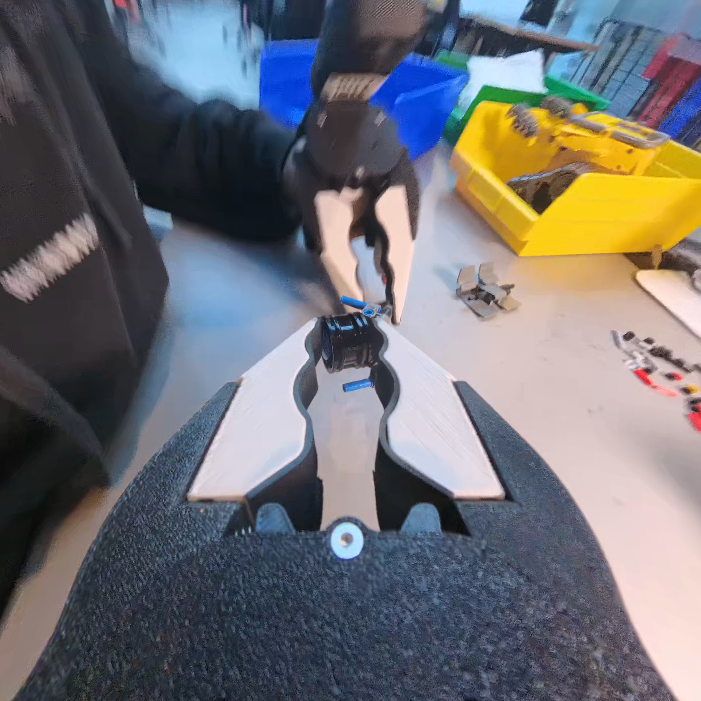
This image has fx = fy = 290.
Which one is less deep in the scene, pixel (233, 397) or pixel (535, 176)? Tell me briefly.
I'd say pixel (233, 397).

Pixel (214, 17) further away than the black ribbed wheel near (347, 347)? Answer yes or no.
Yes.

Estimate the distance from the camera to pixel (629, 223). Tell me briefly.
I'd say 14.0 inches.

Find the distance between pixel (629, 223) and the black ribbed wheel near (347, 347). Tell me briefly.
I get 16.9 inches.

So how far away from us is pixel (45, 382) in this picture? Tell me briefly.
That's 5.0 inches.

From the camera's point of view, is pixel (89, 97) or pixel (388, 613) farther away? Tell me briefly.
I'd go with pixel (89, 97).

What's the distance between pixel (45, 382) and pixel (233, 397)? Tell me briefly.
About 4.1 inches apart.

